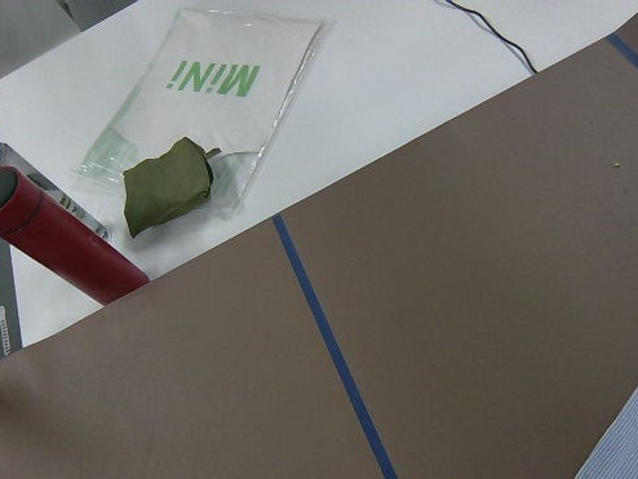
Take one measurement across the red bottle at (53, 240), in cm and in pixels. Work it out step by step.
Actual size ≈ 6.1 cm
Edge pixels: (37, 261), (73, 216)
Size in pixels = sqrt((73 - 37)^2 + (261 - 216)^2) = 58 px
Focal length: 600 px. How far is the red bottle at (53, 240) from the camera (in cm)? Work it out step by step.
Distance = focal length * actual size / size in pixels = 600 * 6.1 / 58 = 63.1 cm
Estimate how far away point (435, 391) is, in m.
0.51
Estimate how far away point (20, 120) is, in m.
1.01
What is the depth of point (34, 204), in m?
0.61
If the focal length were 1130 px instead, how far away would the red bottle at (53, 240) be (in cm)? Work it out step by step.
Distance = focal length * actual size / size in pixels = 1130 * 6.1 / 58 = 118.8 cm
